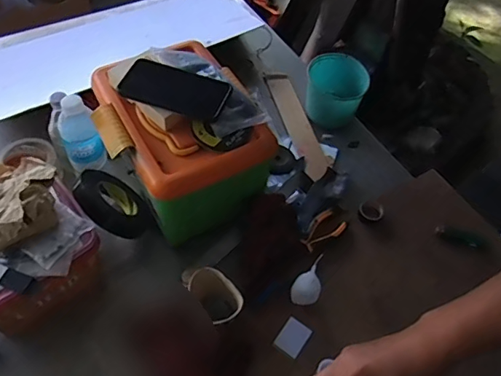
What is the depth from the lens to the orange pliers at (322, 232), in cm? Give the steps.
Edge pixels: (301, 240), (346, 217)
Real span parallel to the image plane ≈ 8.6 cm
Span in pixels = √((346 - 301)² + (240 - 217)²) = 51 px
Focal length ≈ 480 px
Distance from the camera = focal length × real span / span in pixels = 480 × 8.6 / 51 = 80.9 cm
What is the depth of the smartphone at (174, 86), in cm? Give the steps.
Edge pixels: (124, 75), (225, 105)
Real span parallel to the image plane ≈ 16.1 cm
Span in pixels = √((225 - 124)² + (105 - 75)²) = 105 px
Distance from the camera = focal length × real span / span in pixels = 480 × 16.1 / 105 = 73.6 cm
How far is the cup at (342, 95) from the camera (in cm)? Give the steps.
Edge pixels: (334, 52), (334, 129)
Real span parallel to the image plane ≈ 16.1 cm
Span in pixels = 129 - 52 = 77 px
Distance from the camera = focal length × real span / span in pixels = 480 × 16.1 / 77 = 100.4 cm
